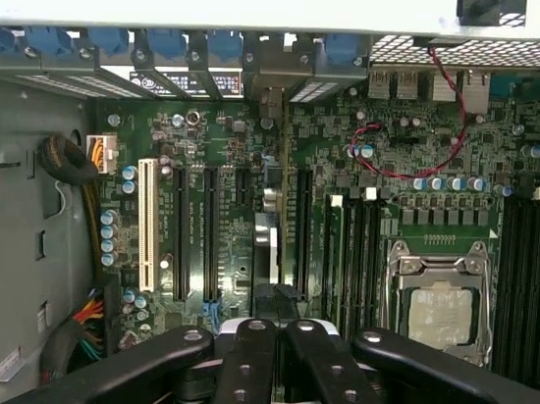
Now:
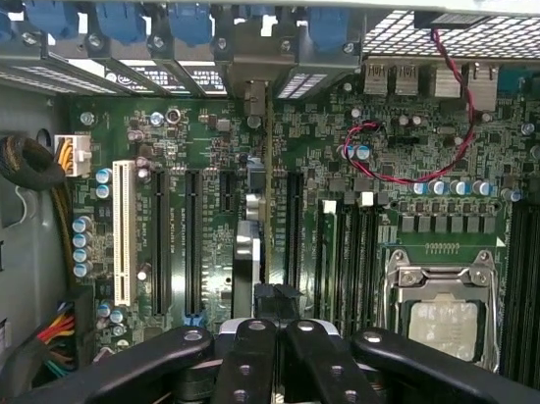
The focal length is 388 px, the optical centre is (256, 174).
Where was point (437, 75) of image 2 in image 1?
[435, 81]
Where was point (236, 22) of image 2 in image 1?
[261, 39]
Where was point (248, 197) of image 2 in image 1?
[266, 191]
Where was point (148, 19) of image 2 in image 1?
[186, 36]
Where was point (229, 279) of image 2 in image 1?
[244, 268]
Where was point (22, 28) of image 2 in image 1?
[79, 45]
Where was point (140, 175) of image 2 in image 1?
[163, 172]
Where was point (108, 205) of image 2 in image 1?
[133, 199]
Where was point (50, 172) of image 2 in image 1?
[86, 169]
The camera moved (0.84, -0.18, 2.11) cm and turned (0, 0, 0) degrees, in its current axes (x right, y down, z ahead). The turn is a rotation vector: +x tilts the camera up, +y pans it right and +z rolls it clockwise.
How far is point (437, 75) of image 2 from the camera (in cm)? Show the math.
Match in image 1: (435, 81)
Lens distortion: small
Without the rotation = (435, 81) rotated by (0, 0, 0) degrees = (435, 81)
Parallax in y = 81 - 75 = 6 px, too small to triangulate
Estimated depth ≈ 20.7 cm
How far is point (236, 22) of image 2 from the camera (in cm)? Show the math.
Match in image 1: (261, 39)
Lens distortion: small
Without the rotation = (261, 39) rotated by (0, 0, 0) degrees = (261, 39)
Parallax in x = 261 - 236 = 25 px
Pixels from centre = 261 - 256 = 5 px
Depth = (focal length * move right - pixels from centre * move ahead) / parallax = (388 * 0.84 - 5 * 2.11) / 25 = (325.92 - 10.55) / 25 = 315.37 / 25 = 12.6 cm
